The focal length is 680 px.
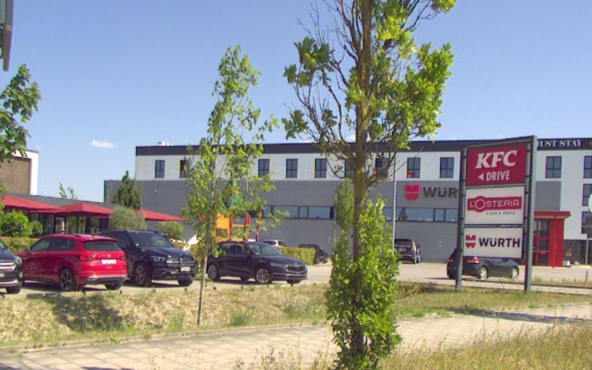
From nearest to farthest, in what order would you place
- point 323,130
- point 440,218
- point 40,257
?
point 323,130
point 40,257
point 440,218

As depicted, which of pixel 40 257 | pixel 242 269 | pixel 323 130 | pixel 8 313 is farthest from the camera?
pixel 242 269

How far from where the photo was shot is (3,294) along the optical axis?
16.7 metres

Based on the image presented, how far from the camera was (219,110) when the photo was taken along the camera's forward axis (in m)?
14.8

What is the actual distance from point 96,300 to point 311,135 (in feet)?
41.5

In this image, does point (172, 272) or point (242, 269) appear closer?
point (172, 272)

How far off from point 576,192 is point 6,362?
84.7 meters

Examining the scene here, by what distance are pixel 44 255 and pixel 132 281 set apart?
4.68 m

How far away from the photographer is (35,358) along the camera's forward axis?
7.24 m

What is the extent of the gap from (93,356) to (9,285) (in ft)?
32.9

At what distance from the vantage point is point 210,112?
50.0ft

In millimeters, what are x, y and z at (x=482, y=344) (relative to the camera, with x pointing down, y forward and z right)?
(2026, 9023, 2434)

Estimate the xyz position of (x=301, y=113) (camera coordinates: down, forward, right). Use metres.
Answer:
(-0.56, 5.72, 0.03)

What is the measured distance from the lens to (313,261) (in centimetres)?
4308

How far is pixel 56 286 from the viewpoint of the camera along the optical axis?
1966 centimetres

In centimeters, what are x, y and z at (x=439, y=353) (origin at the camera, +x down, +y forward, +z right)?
(204, 859, 178)

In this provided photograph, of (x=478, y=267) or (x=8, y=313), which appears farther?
(x=478, y=267)

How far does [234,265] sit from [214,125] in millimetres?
9540

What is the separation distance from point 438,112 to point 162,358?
4.27 metres

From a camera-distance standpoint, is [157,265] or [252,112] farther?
[157,265]

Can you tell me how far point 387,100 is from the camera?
5363 millimetres

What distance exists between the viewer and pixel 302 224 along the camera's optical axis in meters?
61.7

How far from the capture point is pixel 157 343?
8650 millimetres
